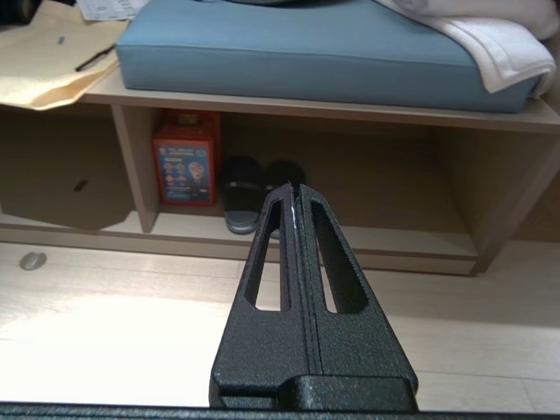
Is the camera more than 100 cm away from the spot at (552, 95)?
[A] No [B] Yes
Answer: A
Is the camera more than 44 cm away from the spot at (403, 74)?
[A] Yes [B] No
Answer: A
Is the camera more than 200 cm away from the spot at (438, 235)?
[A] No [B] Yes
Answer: A
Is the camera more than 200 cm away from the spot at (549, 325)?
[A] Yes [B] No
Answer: B
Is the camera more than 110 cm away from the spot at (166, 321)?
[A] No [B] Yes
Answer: A
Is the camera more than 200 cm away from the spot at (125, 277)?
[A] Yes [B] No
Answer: B
